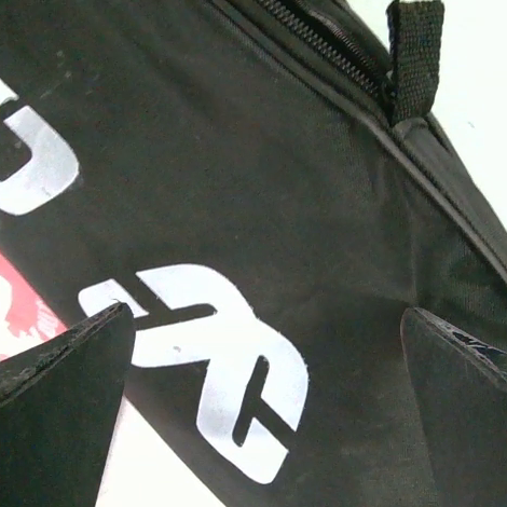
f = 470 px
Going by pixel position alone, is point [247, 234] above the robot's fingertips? yes
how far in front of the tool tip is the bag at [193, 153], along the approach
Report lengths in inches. 1.8 inches
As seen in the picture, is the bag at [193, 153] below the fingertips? no
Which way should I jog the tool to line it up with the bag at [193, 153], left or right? left
